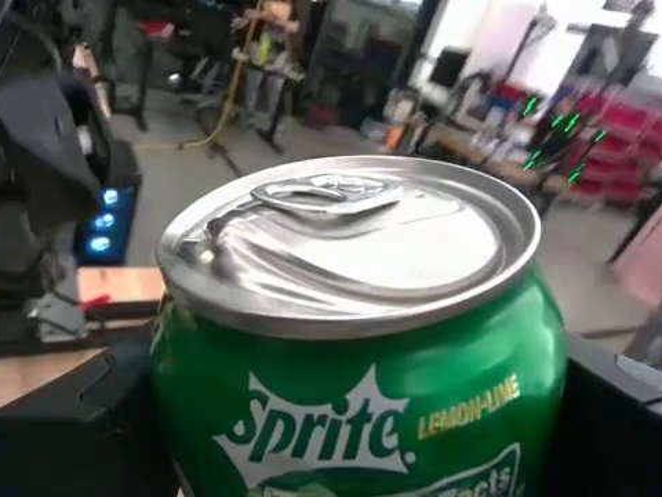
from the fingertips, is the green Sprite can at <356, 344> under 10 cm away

yes

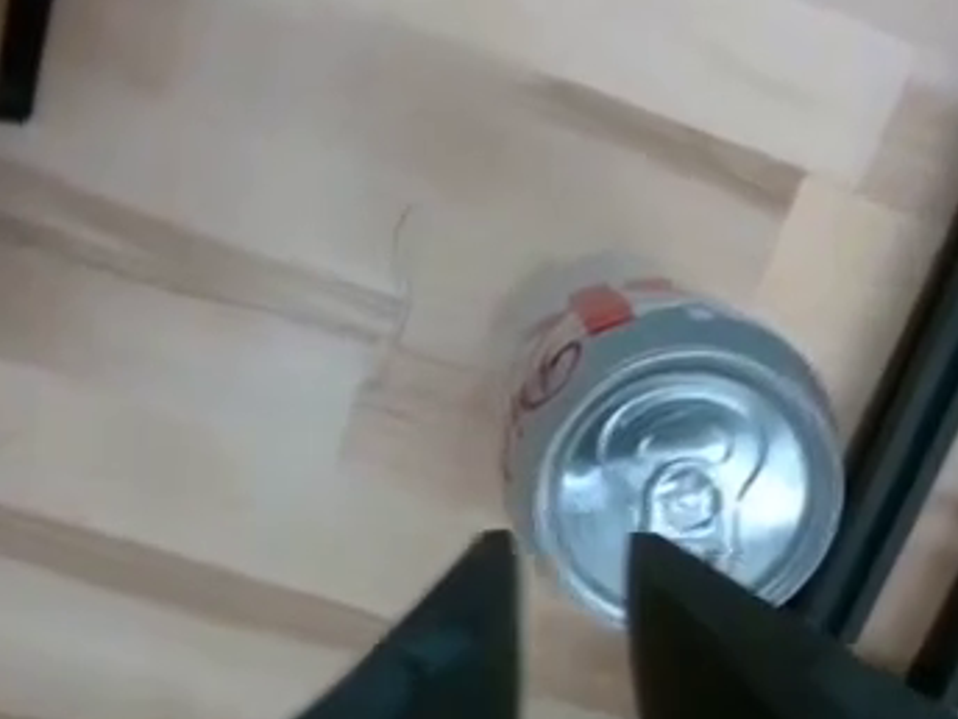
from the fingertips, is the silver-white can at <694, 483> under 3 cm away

no

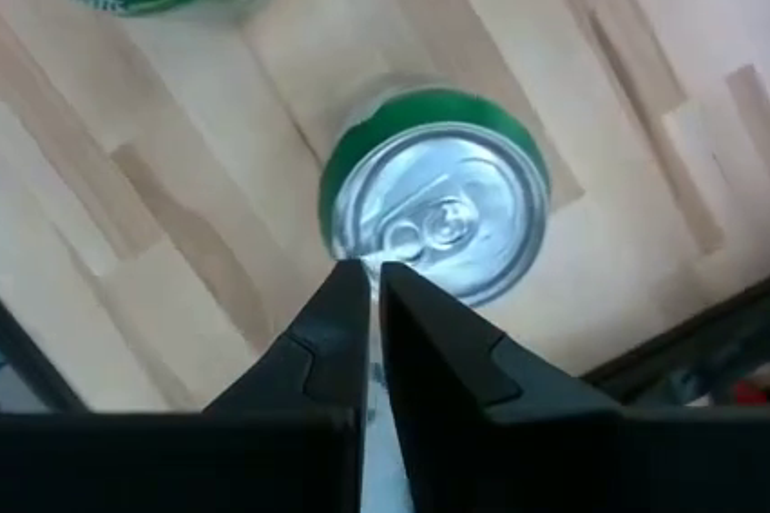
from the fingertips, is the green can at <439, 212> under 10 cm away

yes

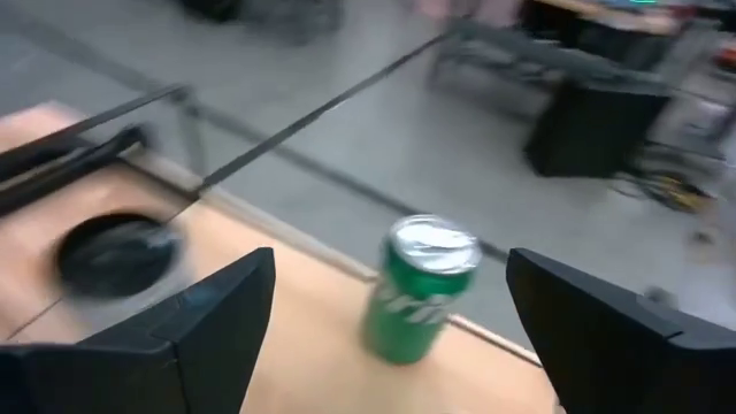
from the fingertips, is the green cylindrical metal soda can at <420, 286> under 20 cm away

yes

